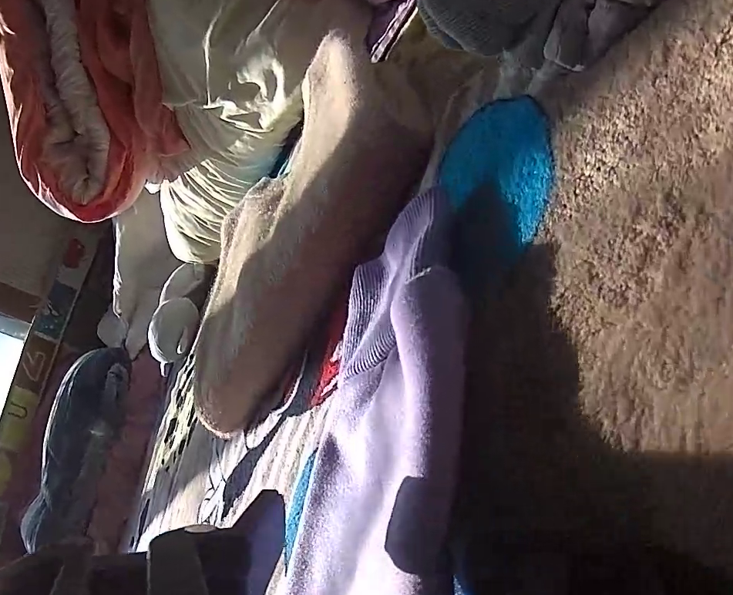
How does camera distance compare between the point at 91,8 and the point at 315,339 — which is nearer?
the point at 315,339

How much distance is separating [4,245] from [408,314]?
1765 mm

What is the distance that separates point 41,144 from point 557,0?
0.78m

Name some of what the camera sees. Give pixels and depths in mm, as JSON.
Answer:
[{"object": "orange quilt", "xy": [72, 68], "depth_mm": 686}, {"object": "pale pillow", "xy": [217, 31], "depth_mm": 541}, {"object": "lilac garment", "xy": [380, 476], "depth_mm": 180}, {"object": "blanket", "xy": [703, 277], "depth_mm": 98}, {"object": "cream towel", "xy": [294, 262], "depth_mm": 305}]

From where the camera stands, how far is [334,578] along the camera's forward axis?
181 mm

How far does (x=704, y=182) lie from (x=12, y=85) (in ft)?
2.85

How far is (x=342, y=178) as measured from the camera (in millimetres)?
281

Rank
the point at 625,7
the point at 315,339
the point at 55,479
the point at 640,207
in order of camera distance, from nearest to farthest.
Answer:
the point at 640,207 → the point at 625,7 → the point at 315,339 → the point at 55,479

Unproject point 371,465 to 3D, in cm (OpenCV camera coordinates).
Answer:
(0.2, 5.6, 18.6)

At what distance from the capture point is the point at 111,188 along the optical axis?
753 millimetres

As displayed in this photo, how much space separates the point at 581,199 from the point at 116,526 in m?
1.18

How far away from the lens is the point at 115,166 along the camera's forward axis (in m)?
0.75

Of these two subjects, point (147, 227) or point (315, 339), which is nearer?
point (315, 339)

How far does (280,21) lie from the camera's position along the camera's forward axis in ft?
1.68

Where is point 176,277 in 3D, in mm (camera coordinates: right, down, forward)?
(-349, -43, 1022)

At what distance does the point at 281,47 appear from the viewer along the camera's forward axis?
51.6 cm

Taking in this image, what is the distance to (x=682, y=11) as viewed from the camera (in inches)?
5.19

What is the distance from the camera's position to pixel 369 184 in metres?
0.28
